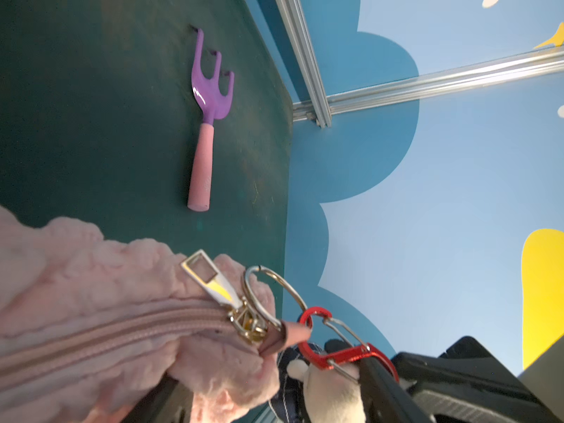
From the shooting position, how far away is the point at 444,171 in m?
0.554

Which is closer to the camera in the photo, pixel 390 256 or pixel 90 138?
pixel 90 138

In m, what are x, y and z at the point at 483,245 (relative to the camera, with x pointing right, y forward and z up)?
(0.421, 0.498, -0.068)

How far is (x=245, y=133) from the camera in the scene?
41.4 cm

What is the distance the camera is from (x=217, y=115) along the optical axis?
1.055 ft

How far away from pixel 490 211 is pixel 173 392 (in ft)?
2.116

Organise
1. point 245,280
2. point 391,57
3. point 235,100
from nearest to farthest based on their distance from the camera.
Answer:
point 245,280
point 235,100
point 391,57

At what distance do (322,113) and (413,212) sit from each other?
1.047ft

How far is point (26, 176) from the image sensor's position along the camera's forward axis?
154mm

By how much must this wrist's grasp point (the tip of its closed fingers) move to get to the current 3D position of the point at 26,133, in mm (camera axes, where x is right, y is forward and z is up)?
(-165, 64, 105)

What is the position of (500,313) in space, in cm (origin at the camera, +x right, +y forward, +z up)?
(43.3, 46.3, -18.9)

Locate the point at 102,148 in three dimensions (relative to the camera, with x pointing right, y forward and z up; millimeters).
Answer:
(-149, 198, 49)

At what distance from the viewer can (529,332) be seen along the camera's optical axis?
0.443 meters

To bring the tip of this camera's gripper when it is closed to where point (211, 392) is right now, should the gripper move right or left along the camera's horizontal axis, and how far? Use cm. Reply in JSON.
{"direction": "left", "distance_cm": 2.3}

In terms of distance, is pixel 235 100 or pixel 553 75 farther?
pixel 553 75

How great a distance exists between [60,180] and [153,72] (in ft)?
0.448

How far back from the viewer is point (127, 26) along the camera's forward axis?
223 mm

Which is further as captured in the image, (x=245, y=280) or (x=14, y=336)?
(x=245, y=280)

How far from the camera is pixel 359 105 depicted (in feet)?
2.089

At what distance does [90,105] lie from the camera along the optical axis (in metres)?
0.192

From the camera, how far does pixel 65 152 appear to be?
0.573 feet

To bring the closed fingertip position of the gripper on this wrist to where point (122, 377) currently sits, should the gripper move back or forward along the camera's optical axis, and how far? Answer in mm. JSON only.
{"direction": "back", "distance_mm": 24}

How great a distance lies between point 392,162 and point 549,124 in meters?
0.289

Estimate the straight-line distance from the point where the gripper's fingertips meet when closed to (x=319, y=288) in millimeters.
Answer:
533

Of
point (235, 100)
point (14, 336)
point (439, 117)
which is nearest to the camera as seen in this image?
point (14, 336)

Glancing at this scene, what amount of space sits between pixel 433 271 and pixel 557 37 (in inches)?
18.72

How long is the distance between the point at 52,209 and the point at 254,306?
6.68 inches
